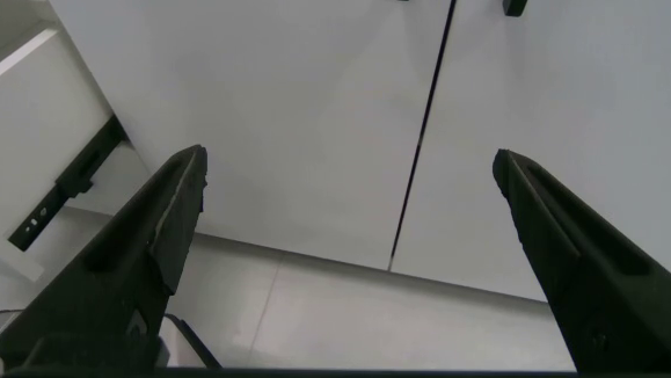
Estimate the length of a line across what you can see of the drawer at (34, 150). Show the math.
Real span ~ 26.4 cm
Edges: (34, 28), (34, 278)
Apparent span = 278 - 28 = 250 px
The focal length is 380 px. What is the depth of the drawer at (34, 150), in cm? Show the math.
Distance = focal length * real span / apparent span = 380 * 26.4 / 250 = 40.1 cm
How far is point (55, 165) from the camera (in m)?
0.41
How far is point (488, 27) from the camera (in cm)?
28.2
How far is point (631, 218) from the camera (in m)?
0.39
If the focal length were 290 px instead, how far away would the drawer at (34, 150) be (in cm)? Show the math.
Distance = focal length * real span / apparent span = 290 * 26.4 / 250 = 30.6 cm
